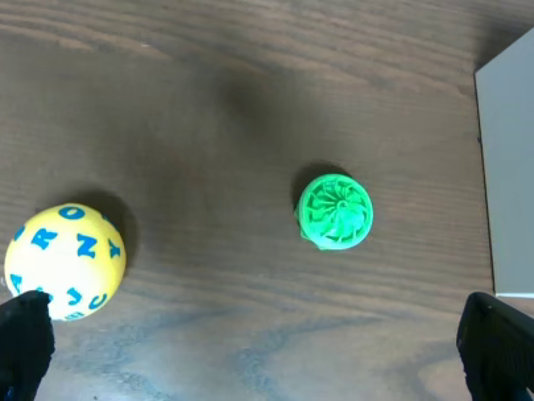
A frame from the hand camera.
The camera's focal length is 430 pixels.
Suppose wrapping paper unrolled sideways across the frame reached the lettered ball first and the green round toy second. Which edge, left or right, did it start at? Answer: left
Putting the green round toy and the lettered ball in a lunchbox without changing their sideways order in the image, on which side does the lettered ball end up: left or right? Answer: left
